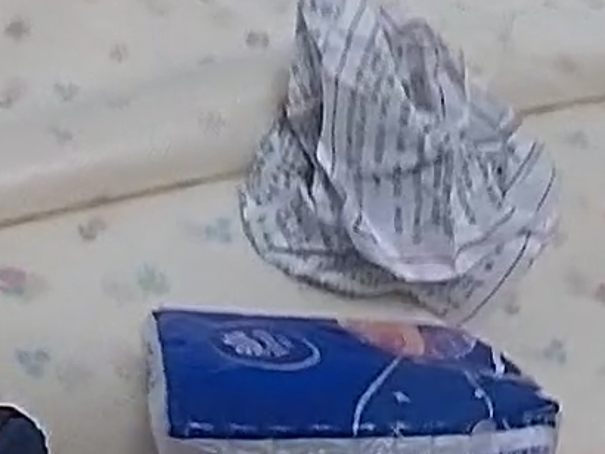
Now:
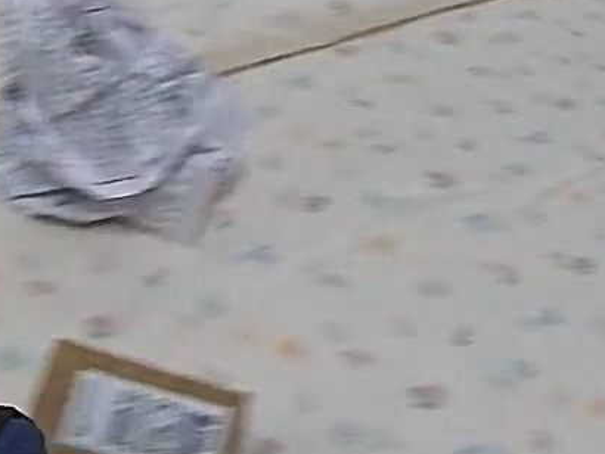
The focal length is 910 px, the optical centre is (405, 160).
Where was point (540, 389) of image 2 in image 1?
out of view
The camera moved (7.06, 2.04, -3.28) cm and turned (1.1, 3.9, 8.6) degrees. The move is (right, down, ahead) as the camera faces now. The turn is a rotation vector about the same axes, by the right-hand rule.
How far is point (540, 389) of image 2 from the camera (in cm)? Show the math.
Same point in image 1: out of view, so can't triangulate
Estimated depth ≈ 24.7 cm
